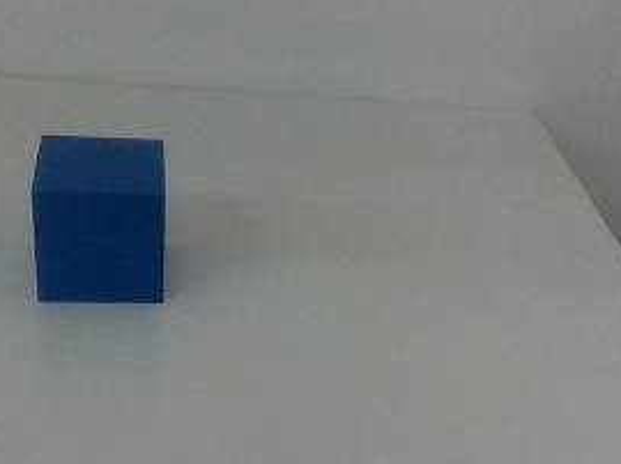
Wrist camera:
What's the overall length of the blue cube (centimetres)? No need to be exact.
About 7 centimetres.
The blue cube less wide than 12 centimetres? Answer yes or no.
Yes.
